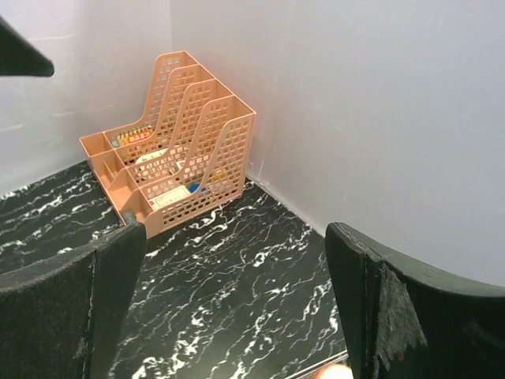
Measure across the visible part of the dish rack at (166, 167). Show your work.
Actual span ≈ 40.0 cm
Edge pixels: (116, 212), (232, 92)
Apparent span = √((232 - 116)² + (212 - 92)²) = 167 px
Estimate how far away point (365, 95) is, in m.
0.608
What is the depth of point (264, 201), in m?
0.883
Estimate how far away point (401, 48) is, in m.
0.532
